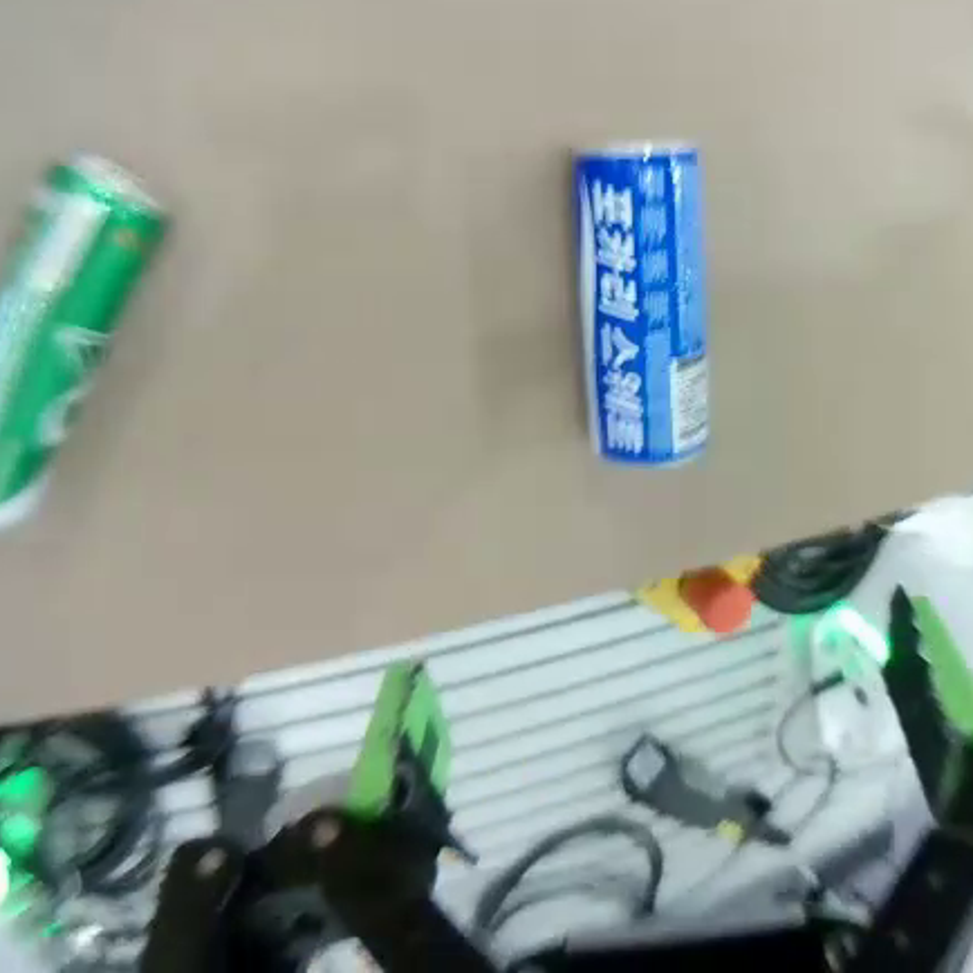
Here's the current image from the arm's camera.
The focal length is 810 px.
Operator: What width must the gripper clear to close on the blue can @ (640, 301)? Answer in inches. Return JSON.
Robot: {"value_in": 2.0}
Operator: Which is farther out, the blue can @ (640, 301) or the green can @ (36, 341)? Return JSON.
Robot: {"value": "blue can"}
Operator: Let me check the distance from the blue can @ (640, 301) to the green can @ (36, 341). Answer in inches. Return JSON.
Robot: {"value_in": 8.9}
